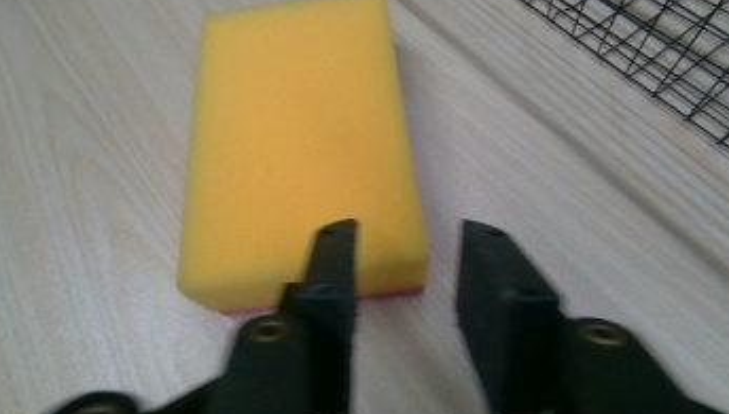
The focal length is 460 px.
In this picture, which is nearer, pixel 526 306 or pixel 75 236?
pixel 526 306

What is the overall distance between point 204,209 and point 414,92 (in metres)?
0.094

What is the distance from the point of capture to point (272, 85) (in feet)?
0.502

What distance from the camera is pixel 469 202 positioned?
16.0cm

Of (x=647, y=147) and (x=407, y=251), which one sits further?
(x=647, y=147)

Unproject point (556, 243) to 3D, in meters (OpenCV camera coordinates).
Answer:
(0.063, 0.012, 0.150)

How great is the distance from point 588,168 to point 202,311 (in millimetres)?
141

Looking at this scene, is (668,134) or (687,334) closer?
(687,334)

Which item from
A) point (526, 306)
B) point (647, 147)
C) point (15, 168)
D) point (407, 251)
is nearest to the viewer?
point (526, 306)

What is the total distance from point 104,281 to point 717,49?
24.2 cm

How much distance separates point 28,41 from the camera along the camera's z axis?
221mm

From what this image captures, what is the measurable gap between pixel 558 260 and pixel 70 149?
0.193 meters

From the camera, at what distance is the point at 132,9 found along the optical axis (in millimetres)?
223

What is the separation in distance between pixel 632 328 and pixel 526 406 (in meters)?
0.081

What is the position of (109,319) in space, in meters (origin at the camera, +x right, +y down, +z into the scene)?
(-0.087, 0.039, 0.154)

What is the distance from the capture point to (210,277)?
12.6 centimetres

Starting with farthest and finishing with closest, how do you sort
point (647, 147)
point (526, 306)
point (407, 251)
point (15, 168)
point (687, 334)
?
point (15, 168) > point (647, 147) > point (687, 334) > point (407, 251) > point (526, 306)

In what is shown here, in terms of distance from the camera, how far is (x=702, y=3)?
186 mm

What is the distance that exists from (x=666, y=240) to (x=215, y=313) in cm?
14.8

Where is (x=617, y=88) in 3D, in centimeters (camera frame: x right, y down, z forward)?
(9.5, -4.4, 17.4)

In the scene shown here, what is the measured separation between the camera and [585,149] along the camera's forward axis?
0.538 feet

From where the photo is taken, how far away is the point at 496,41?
19.0cm

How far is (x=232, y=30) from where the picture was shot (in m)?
0.167
